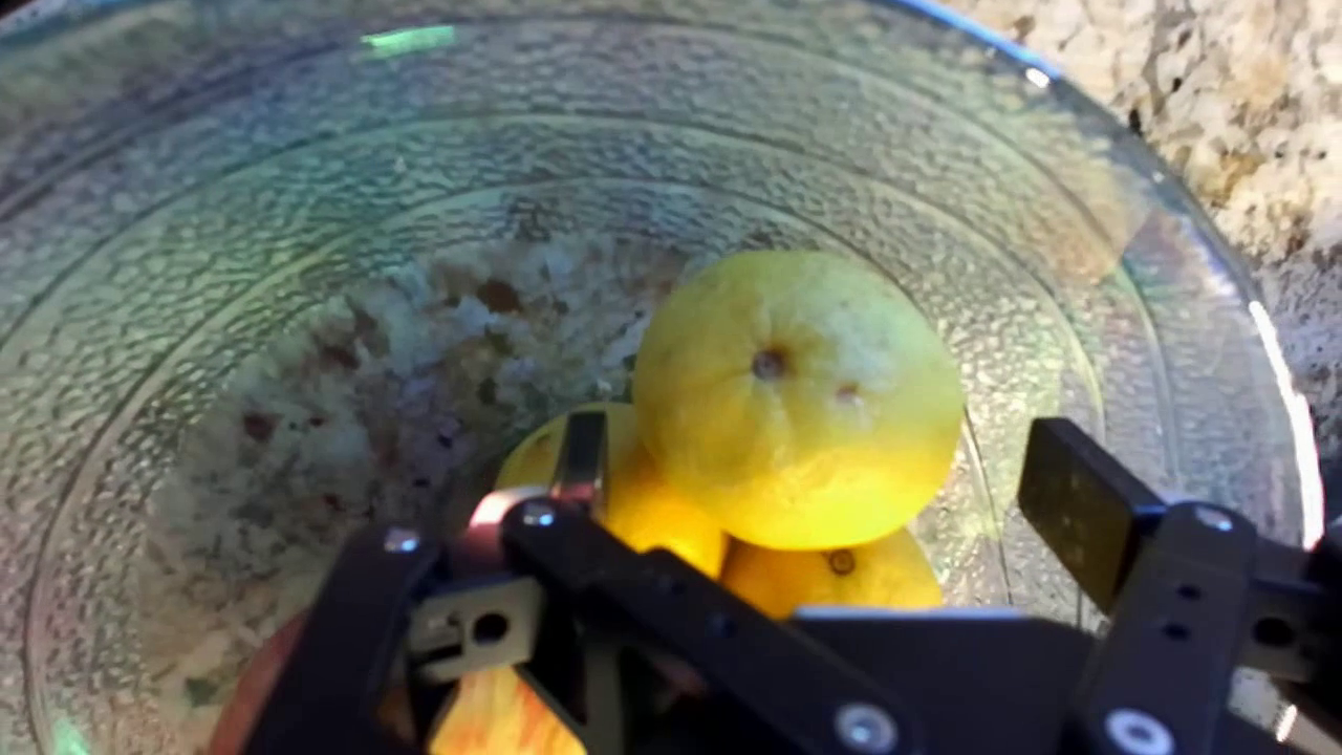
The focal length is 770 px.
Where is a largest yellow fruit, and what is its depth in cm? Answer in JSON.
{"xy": [799, 396], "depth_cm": 13.1}
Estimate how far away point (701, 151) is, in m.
0.14
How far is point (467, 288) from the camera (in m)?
0.20
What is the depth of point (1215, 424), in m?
0.15
